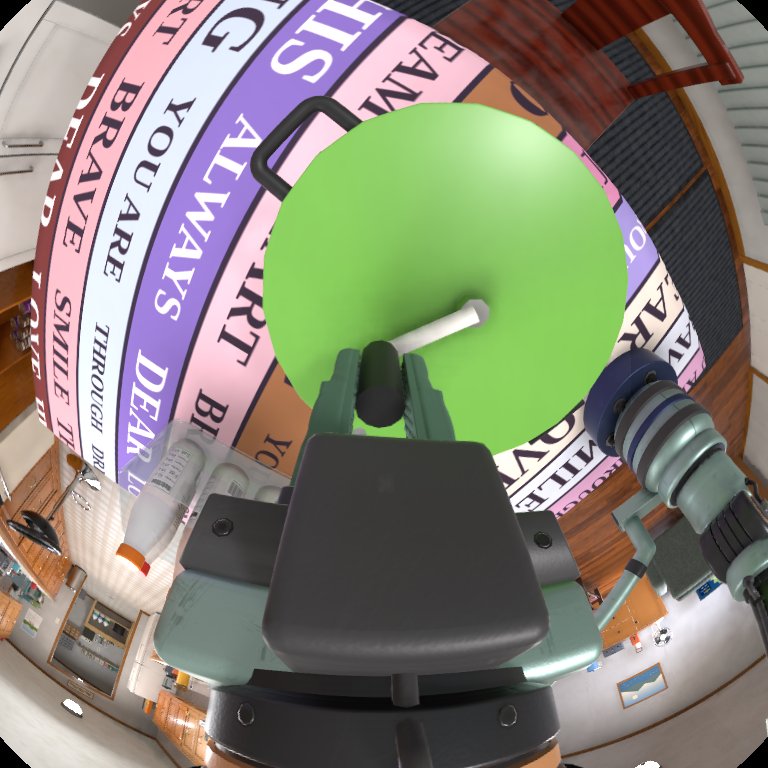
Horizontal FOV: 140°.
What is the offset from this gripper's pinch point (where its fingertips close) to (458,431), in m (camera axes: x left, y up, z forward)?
(-0.057, -0.045, 0.058)

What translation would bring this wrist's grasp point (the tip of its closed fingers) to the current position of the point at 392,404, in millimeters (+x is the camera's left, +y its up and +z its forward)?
(-6, -19, -35)

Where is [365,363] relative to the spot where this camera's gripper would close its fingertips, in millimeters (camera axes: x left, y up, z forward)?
(7, 0, -14)

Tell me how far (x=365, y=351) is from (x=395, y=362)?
2.1 cm

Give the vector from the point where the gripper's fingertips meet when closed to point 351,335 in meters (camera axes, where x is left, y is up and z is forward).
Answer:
(0.018, 0.019, 0.020)

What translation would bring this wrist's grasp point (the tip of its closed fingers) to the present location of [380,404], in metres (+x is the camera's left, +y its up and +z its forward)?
(0.000, -0.019, -0.035)

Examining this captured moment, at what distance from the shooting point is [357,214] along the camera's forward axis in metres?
0.154

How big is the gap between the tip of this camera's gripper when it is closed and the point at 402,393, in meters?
0.038

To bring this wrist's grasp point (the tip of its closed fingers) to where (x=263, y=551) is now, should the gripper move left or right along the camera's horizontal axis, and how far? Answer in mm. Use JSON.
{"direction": "left", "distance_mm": 21}

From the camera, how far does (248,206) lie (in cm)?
27.8

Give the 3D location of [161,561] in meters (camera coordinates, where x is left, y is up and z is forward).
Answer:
(2.161, -1.724, 2.170)

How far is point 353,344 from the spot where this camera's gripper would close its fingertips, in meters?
0.032

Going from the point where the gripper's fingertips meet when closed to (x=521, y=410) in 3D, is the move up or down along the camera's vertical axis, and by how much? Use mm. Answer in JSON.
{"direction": "down", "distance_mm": 30}

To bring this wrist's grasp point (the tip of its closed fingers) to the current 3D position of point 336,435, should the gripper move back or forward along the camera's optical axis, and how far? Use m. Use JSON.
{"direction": "back", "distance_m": 0.119}

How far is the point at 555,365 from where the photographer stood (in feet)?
0.657

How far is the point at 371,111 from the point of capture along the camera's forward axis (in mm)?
233

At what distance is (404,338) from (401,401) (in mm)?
53

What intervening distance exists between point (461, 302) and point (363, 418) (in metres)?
0.090

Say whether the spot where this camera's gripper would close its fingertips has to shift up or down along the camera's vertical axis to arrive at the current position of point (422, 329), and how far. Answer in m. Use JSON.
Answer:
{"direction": "up", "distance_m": 0.020}

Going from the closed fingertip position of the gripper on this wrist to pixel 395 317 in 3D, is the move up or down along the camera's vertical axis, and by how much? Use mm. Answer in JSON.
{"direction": "up", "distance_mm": 29}
